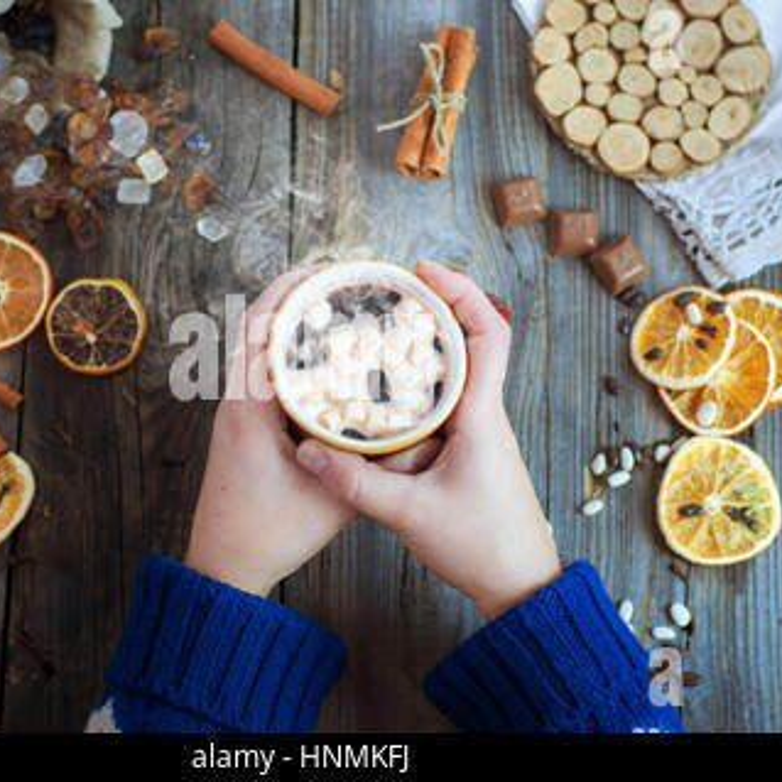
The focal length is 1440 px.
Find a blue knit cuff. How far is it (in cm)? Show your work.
Pixel: (552, 668)
Edge pixels: (425, 680), (648, 663)
Span in the image = sqrt((648 - 425)^2 + (680 - 663)^2) = 224 px
Actual span: about 10.2 cm
Depth = focal length * actual span / span in the image = 1440 * 10.2 / 224 = 65.6 cm
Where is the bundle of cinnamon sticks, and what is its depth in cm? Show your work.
Pixel: (422, 126)
Edge pixels: (415, 177), (464, 28)
Span in the image = sqrt((464 - 415)^2 + (177 - 28)^2) = 157 px
Actual span: about 8.4 cm
Depth = focal length * actual span / span in the image = 1440 * 8.4 / 157 = 77.0 cm
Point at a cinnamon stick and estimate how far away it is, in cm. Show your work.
Pixel: (457, 87)
Edge pixels: (432, 177), (466, 28)
Span in the image = sqrt((466 - 432)^2 + (177 - 28)^2) = 153 px
Actual span: about 8.2 cm
Depth = focal length * actual span / span in the image = 1440 * 8.2 / 153 = 77.2 cm
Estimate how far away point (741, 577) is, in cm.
76.3
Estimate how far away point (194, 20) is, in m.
0.799
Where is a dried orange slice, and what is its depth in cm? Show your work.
Pixel: (717, 501)
Edge pixels: (690, 440), (744, 560)
Span in the image = sqrt((744 - 690)^2 + (560 - 440)^2) = 132 px
Actual span: about 6.9 cm
Depth = focal length * actual span / span in the image = 1440 * 6.9 / 132 = 75.3 cm
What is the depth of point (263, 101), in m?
0.794
